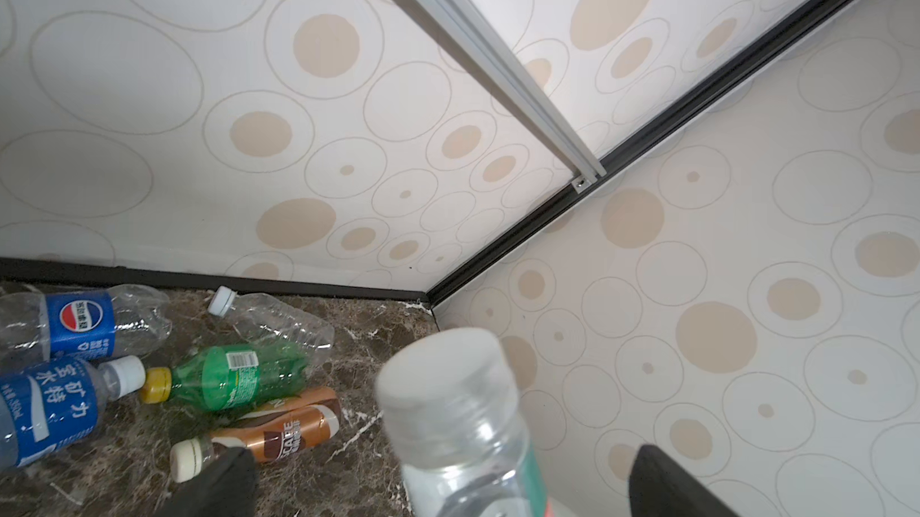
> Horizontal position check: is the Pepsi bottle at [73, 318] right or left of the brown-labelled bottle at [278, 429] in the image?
left
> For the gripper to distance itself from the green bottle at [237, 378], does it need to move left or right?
right
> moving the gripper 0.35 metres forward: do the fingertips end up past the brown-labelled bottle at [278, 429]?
yes
